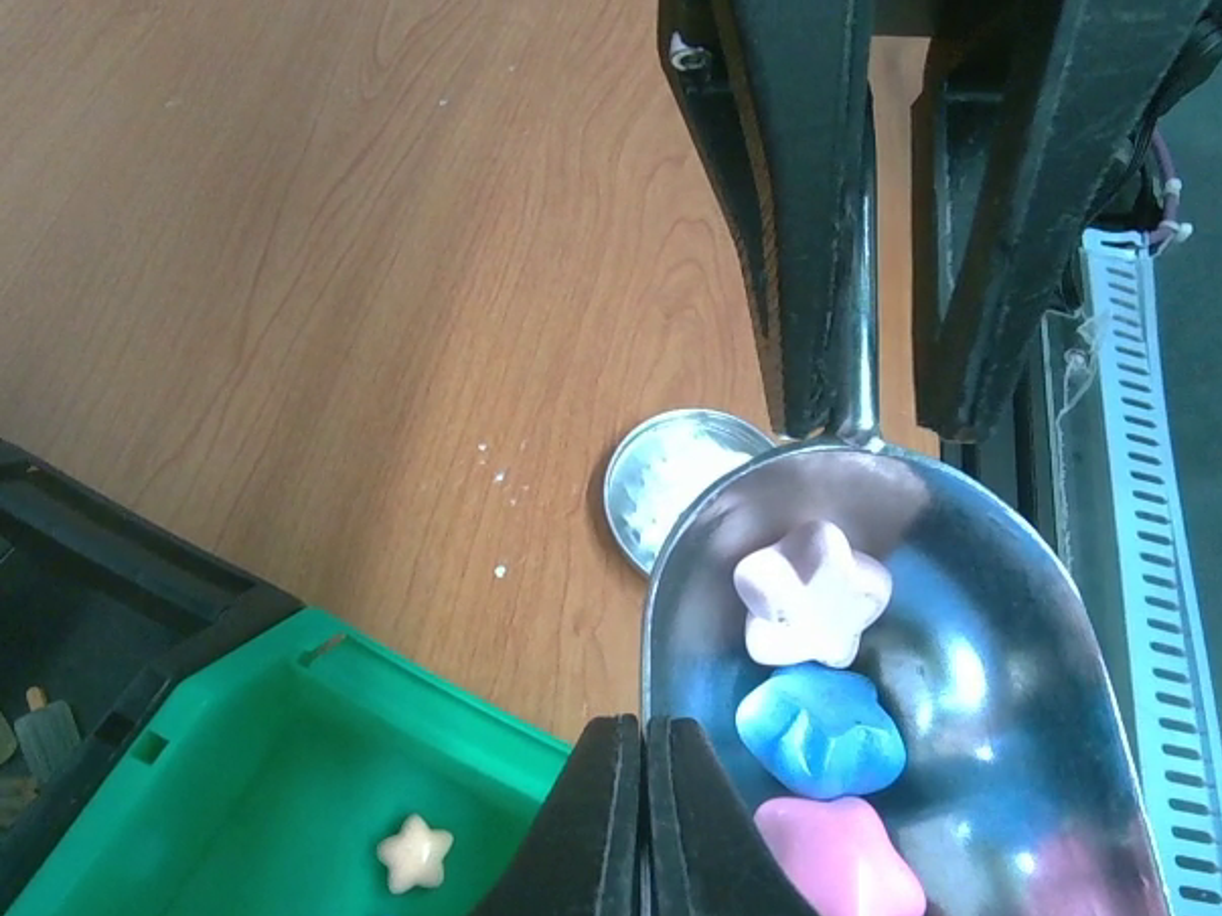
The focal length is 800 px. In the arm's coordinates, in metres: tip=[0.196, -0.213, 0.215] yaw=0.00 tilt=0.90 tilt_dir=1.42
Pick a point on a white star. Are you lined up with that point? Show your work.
White star: at (412, 856)
Going straight down, the gripper lands at: (646, 769)
Offset right in the image ≈ -0.043 m
Offset up in the image ≈ -0.008 m
Image right, in the arm's axes = (cos(yaw), sin(yaw)) = (cos(0.00), sin(0.00)) = (1.000, 0.000)
Image up, in the arm's axes = (-sin(yaw), cos(yaw)) = (0.000, 1.000)
Move = offset right × image right + offset up × image up = -0.043 × (1.000, 0.000) + (-0.008) × (0.000, 1.000) = (-0.043, -0.008) m
Goal = tip + move = (0.196, -0.213) + (-0.043, -0.008) = (0.153, -0.221) m
Distance to move = √((-0.043)² + (-0.008)²) = 0.044 m
Lined up (within 0.02 m)? 0.044 ≥ 0.02, so no
